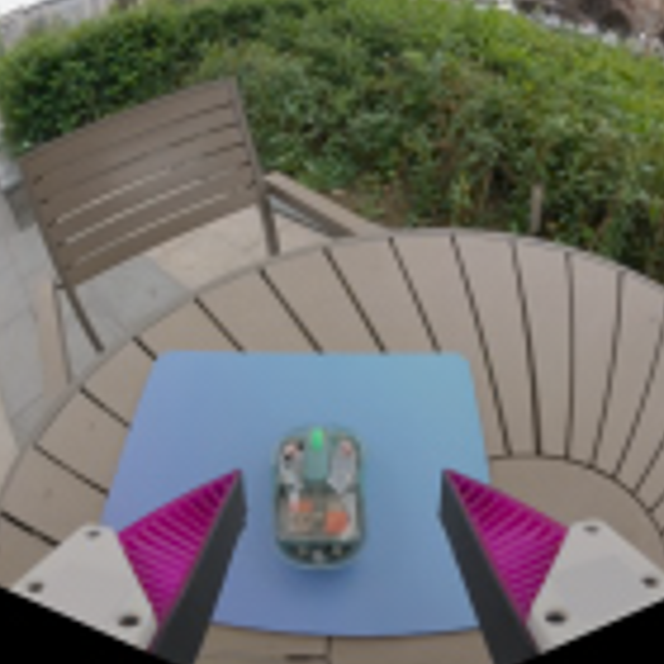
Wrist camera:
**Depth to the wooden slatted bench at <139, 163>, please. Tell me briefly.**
69.6 centimetres.

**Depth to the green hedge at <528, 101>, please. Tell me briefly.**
139.9 centimetres.

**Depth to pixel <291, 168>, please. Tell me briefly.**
207.4 centimetres.

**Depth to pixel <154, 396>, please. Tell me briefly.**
31.2 centimetres.

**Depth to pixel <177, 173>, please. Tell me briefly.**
74.4 centimetres.

